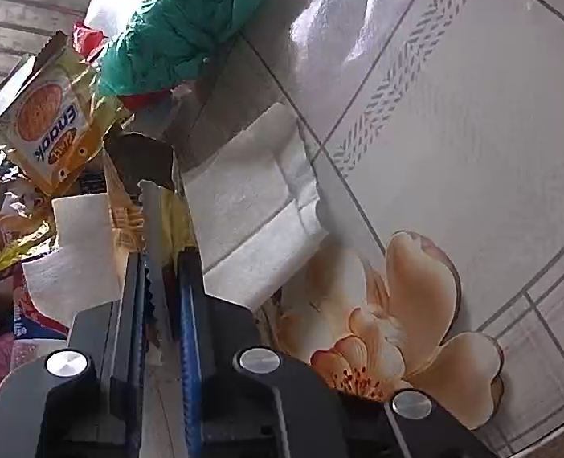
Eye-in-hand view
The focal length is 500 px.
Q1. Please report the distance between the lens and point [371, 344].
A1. 0.17 m.

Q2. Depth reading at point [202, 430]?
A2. 0.07 m.

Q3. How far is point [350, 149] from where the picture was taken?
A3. 0.19 m.

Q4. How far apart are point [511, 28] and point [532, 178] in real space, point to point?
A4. 0.05 m.

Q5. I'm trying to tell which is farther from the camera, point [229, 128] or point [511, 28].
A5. Point [229, 128].

